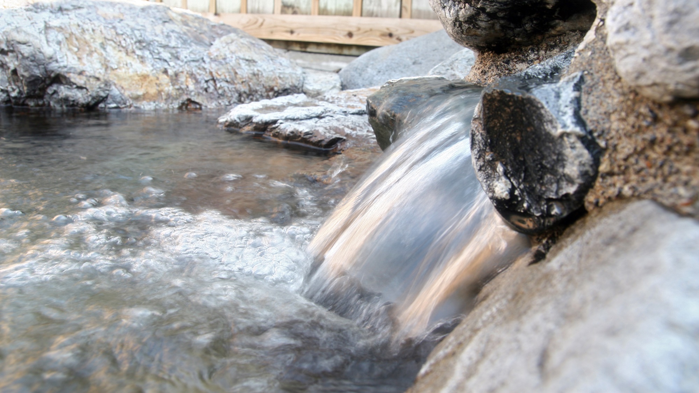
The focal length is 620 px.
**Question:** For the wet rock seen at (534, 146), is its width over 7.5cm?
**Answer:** yes

